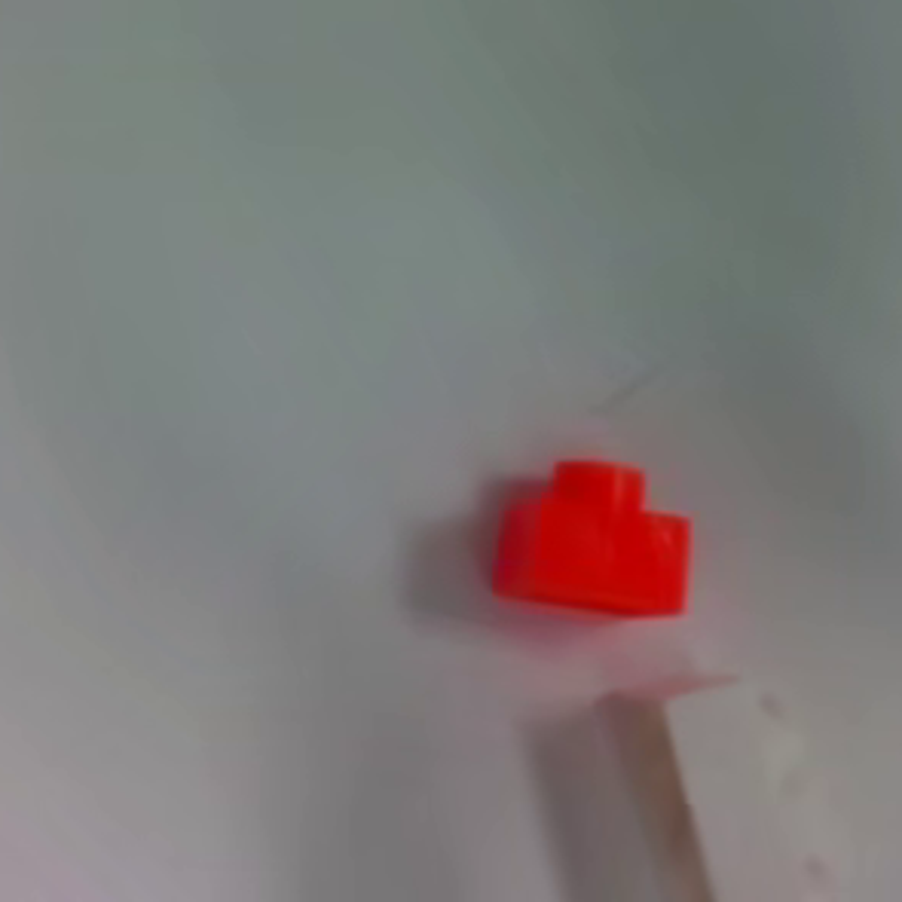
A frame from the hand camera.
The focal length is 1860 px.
Test: the red block width greater than 0.04 meters?
1. Yes 2. No
Answer: 2. No
